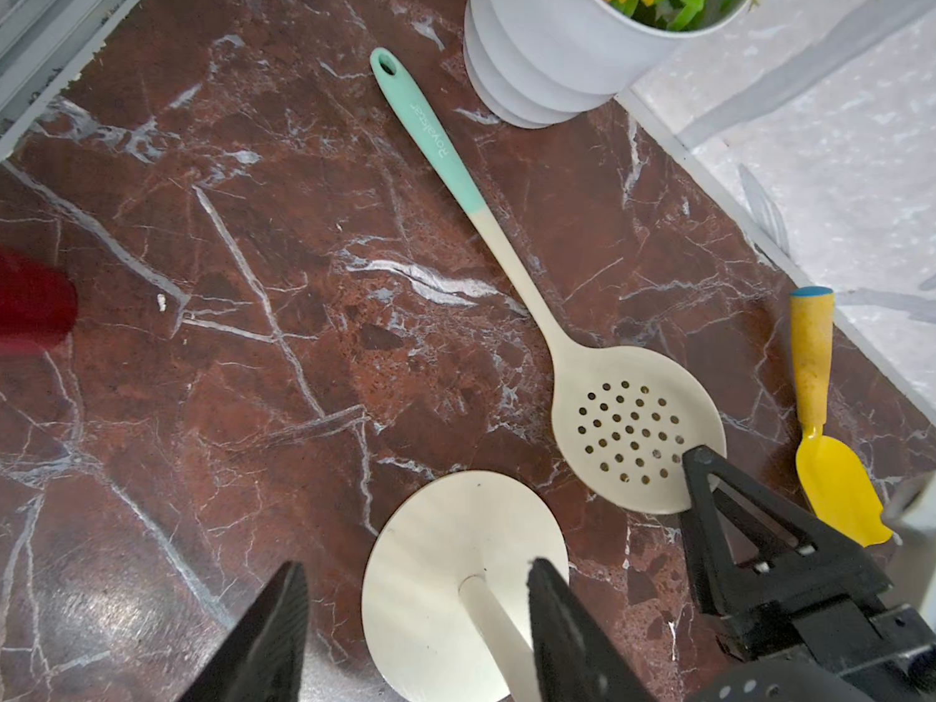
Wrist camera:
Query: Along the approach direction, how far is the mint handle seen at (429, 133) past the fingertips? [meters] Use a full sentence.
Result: The along-axis distance from the fingertips to the mint handle seen at (429, 133) works out to 0.227 m.
